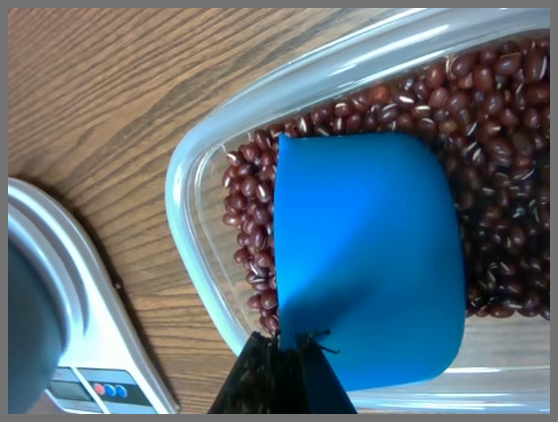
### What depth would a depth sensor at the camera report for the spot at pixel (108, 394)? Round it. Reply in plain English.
The camera sees the spot at pixel (108, 394) at a depth of 34 centimetres.

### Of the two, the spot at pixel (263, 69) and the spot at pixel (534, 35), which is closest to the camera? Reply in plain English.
Between the spot at pixel (263, 69) and the spot at pixel (534, 35), the lens is nearest to the spot at pixel (534, 35).

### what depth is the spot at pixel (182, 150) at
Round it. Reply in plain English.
The camera sees the spot at pixel (182, 150) at a depth of 14 centimetres.

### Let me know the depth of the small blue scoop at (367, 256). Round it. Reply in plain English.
Along the camera's viewing axis, the small blue scoop at (367, 256) is 10 centimetres out.

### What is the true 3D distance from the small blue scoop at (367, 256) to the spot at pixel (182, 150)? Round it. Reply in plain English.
The Euclidean distance from the small blue scoop at (367, 256) to the spot at pixel (182, 150) measures 7 centimetres.

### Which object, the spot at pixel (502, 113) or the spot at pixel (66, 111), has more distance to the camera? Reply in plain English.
In terms of distance to the camera, between the spot at pixel (502, 113) and the spot at pixel (66, 111) the larger belongs to the spot at pixel (66, 111).

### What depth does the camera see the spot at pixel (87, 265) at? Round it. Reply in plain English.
Looking through the camera, the spot at pixel (87, 265) is about 29 centimetres away.

